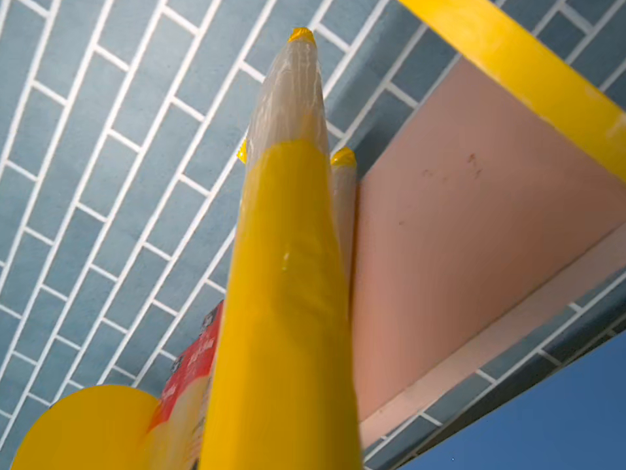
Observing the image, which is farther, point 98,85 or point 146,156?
point 146,156

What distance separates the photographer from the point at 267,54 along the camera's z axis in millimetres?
400

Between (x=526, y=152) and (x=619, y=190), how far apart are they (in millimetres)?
51

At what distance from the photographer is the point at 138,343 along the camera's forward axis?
55.1 centimetres

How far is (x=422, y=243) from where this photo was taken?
229 mm

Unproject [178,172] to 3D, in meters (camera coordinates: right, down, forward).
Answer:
(-0.143, -0.061, 0.448)

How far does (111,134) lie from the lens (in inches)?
16.81

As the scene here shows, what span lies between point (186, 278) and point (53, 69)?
247 millimetres

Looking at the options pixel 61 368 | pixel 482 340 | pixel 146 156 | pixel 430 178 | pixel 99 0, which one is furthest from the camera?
pixel 61 368

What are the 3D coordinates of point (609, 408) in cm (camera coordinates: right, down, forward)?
(24.1, 13.3, 40.4)

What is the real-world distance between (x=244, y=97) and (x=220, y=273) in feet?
0.630

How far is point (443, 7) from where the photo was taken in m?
0.118

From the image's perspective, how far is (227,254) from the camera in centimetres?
49.4

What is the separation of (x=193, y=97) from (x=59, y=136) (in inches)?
5.82

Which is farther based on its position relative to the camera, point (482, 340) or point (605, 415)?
point (605, 415)

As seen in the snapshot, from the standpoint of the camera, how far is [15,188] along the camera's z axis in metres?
0.449

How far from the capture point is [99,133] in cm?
42.5
